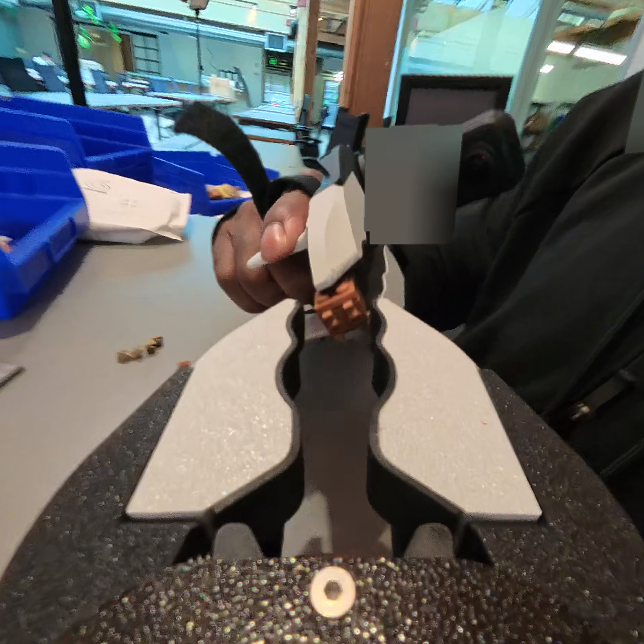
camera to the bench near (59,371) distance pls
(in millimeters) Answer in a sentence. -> The depth is 273 mm.
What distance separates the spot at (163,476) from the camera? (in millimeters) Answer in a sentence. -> The depth is 68 mm.
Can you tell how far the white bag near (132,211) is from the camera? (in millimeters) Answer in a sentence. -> It's 497 mm away.
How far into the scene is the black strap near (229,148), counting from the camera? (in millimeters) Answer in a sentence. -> It's 164 mm away.
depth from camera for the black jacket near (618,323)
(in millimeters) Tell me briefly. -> 195 mm, roughly.
